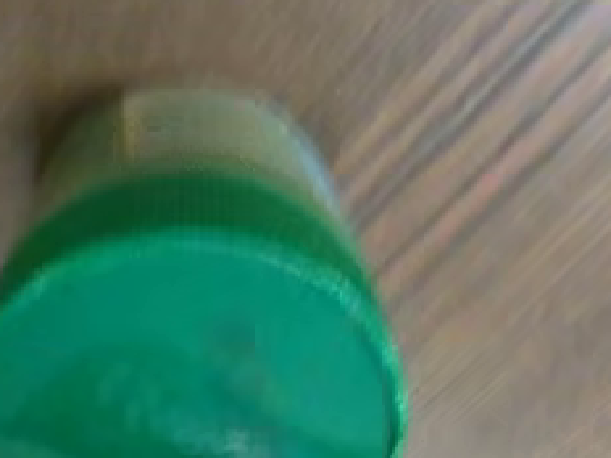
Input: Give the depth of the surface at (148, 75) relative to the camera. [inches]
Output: Approximately 7.3 inches.
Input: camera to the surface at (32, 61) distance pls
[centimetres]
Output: Approximately 18.0 centimetres.
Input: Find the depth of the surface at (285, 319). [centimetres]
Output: Approximately 11.7 centimetres.
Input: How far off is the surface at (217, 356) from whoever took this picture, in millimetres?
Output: Approximately 118 millimetres.
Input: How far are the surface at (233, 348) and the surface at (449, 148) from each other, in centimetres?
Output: Approximately 9.9 centimetres.
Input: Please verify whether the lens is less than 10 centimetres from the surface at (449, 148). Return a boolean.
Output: False
